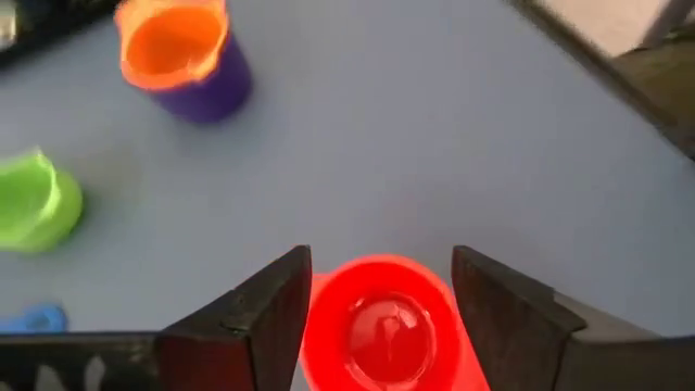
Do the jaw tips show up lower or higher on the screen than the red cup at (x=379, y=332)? Higher.
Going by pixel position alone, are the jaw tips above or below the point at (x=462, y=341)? Above.
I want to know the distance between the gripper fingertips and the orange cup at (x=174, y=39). 25.6 cm.
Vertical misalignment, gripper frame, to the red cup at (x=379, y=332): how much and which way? 8.2 cm down.
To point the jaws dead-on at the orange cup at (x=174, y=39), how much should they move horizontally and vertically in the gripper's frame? 14.6 cm left, then 7.9 cm up.
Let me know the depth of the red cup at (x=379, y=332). 19.6 cm.
